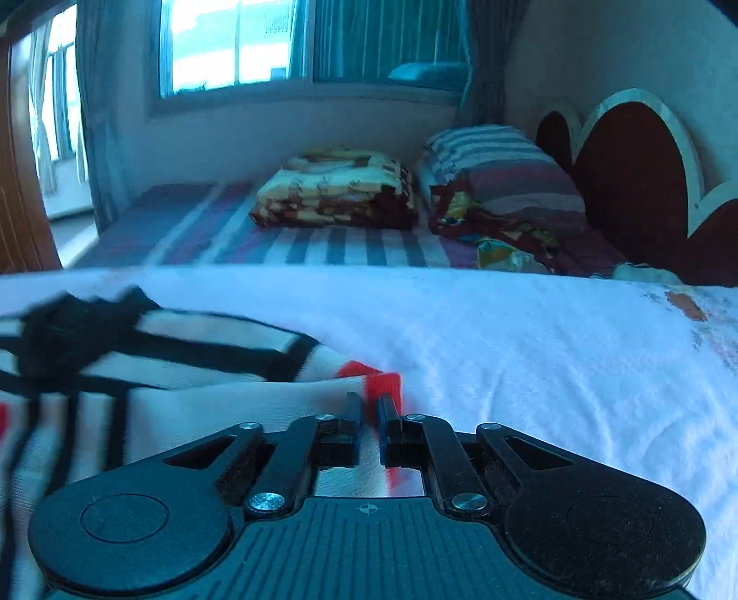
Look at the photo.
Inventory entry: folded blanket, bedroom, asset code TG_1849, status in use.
Looking at this photo, what's the depth of pixel column 460, row 107? Roughly is fine.
approximately 1353 mm

Seen from the camera, which is farther off, the white bed cover near column 530, row 350 or the sweater near column 207, row 402?
the white bed cover

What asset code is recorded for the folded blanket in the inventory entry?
The recorded asset code is TG_1849.

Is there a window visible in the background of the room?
Yes, there is.

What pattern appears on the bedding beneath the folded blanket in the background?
Stripes

depth of the striped mattress near column 323, row 240
Roughly is fine.
approximately 935 mm

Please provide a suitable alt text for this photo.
A black gripper is positioned before a garment on a white cover in a bedroom.

